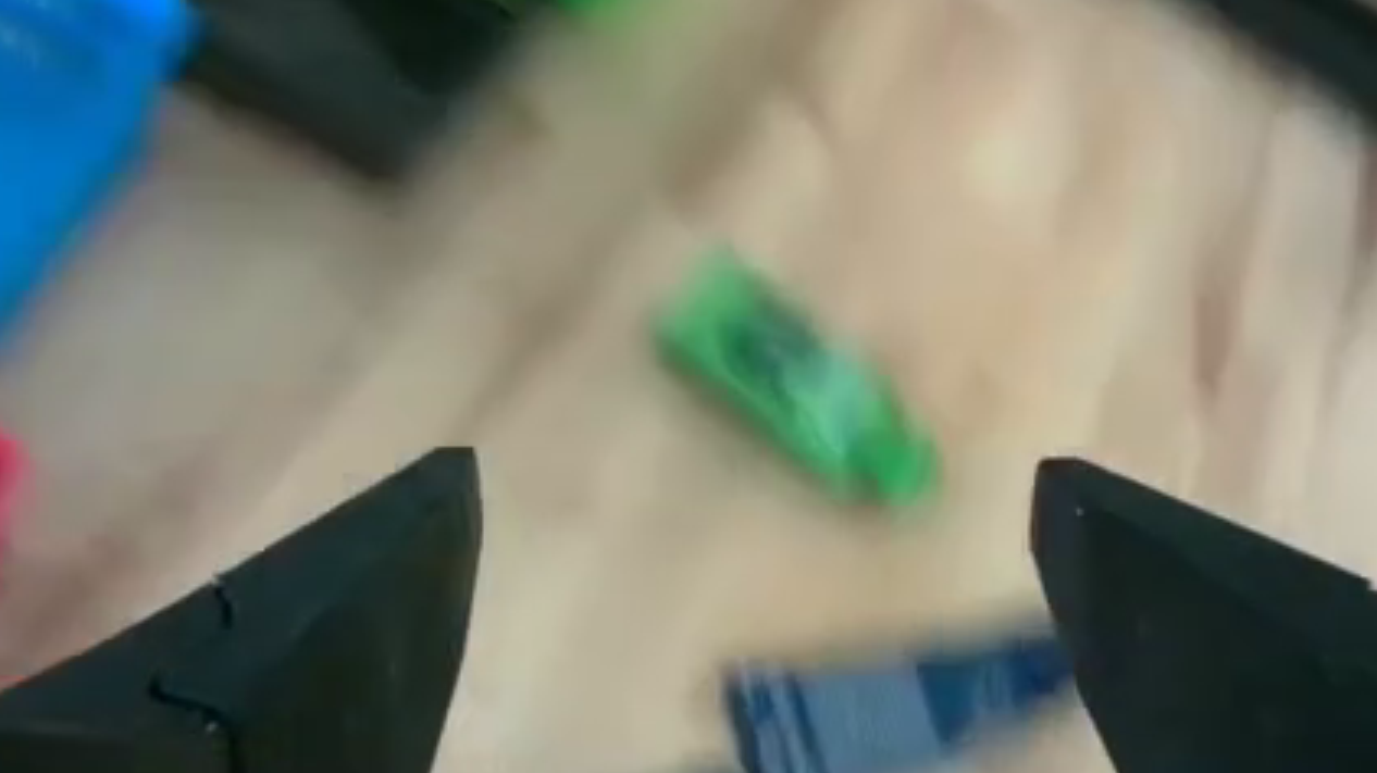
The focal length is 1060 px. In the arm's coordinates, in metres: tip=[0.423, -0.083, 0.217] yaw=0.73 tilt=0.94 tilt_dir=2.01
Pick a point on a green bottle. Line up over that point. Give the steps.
Green bottle: pixel (791, 379)
Going straight down, the gripper lands at: (416, 764)
Offset right in the picture ≈ 0.094 m
Offset up in the picture ≈ 0.111 m
Picture right, in the arm's axes = (cos(yaw), sin(yaw)) = (cos(0.73), sin(0.73)) = (0.745, 0.667)
Picture up, in the arm's axes = (-sin(yaw), cos(yaw)) = (-0.667, 0.745)
Move = offset right × picture right + offset up × picture up = 0.094 × (0.745, 0.667) + 0.111 × (-0.667, 0.745) = (-0.004, 0.145) m
Target = tip + move = (0.423, -0.083) + (-0.004, 0.145) = (0.419, 0.062) m
Length of the move = √((-0.004)² + 0.145²) = 0.145 m
Lined up to begin with (within 0.02 m)? 0.145 ≥ 0.02, so no
